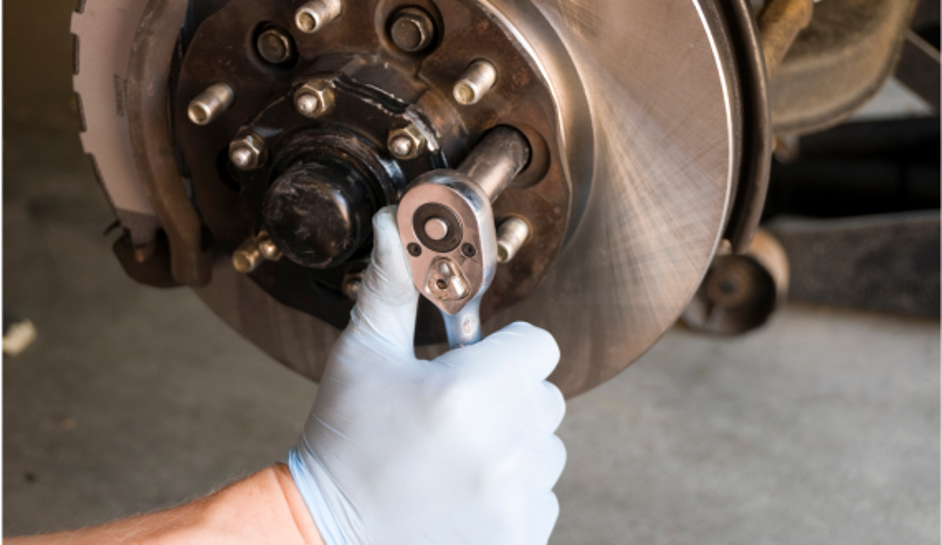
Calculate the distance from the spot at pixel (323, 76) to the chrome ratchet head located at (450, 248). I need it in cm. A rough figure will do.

about 10 cm

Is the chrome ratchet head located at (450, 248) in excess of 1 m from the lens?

no

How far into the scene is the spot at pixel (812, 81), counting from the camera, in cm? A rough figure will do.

about 76 cm

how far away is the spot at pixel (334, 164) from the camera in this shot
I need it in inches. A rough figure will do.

about 21 in

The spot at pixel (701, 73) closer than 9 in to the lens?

no

